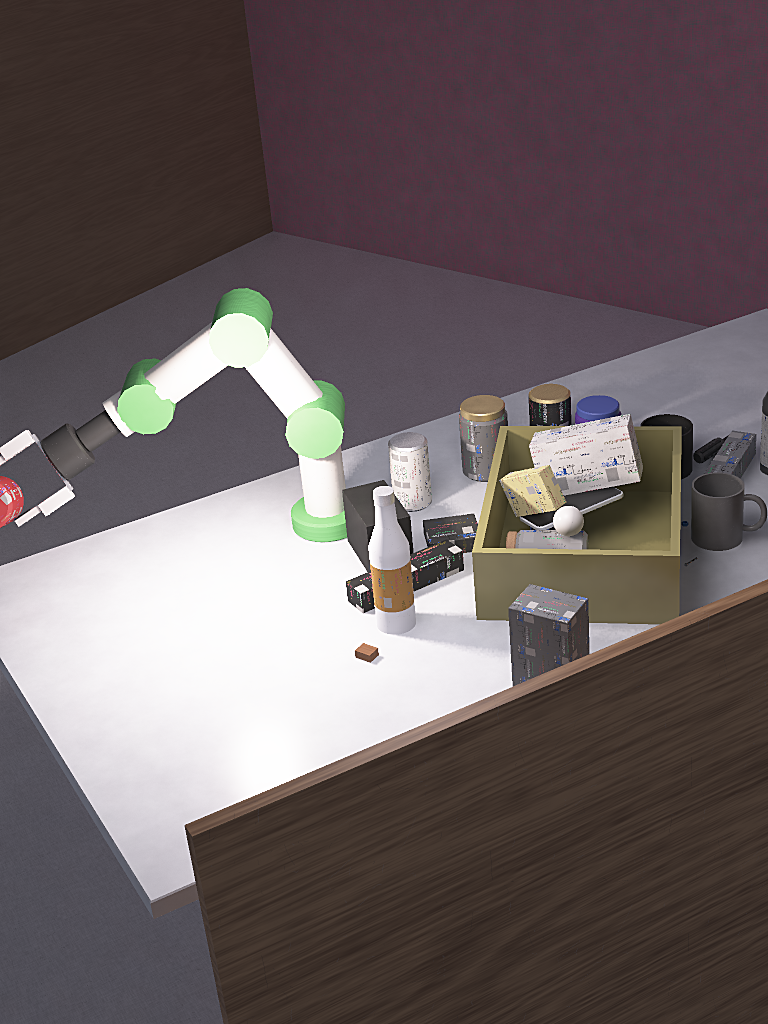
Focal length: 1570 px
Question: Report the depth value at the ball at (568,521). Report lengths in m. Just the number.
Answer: 2.37

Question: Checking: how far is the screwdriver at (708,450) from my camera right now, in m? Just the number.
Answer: 2.71

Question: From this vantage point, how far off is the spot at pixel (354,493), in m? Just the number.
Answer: 2.52

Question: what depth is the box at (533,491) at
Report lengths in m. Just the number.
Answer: 2.45

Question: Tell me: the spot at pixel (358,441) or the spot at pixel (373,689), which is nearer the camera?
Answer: spot at pixel (373,689)

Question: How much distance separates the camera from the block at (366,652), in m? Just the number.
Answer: 2.29

